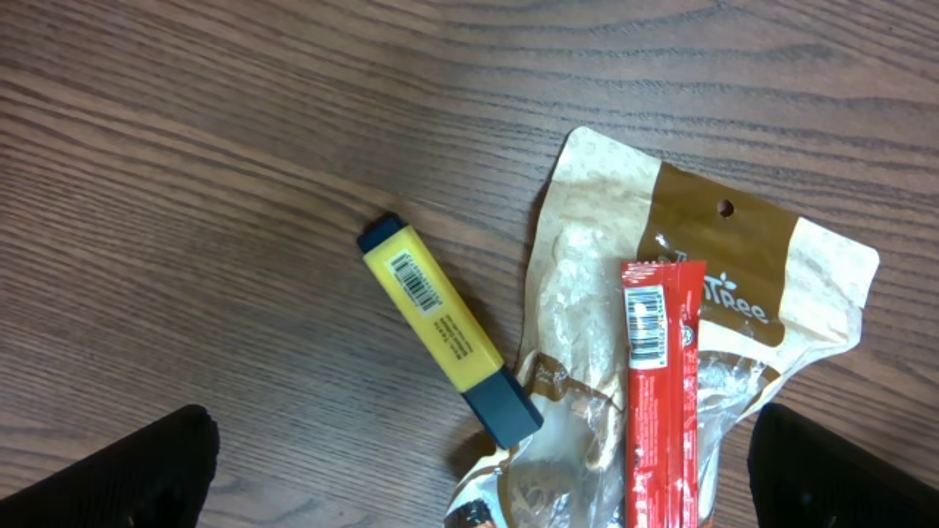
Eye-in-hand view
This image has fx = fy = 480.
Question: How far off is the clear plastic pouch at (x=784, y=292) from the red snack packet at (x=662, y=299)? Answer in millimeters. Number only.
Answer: 65

